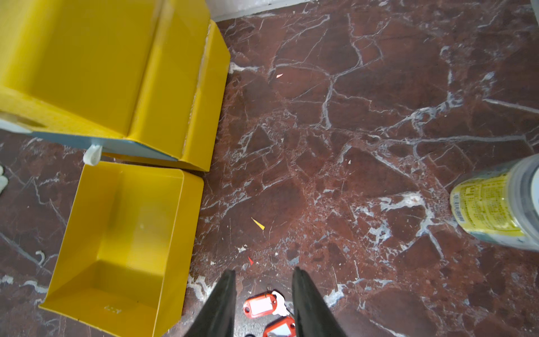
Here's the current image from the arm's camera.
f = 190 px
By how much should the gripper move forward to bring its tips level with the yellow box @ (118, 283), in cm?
13.7 centimetres
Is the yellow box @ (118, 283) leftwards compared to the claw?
Yes
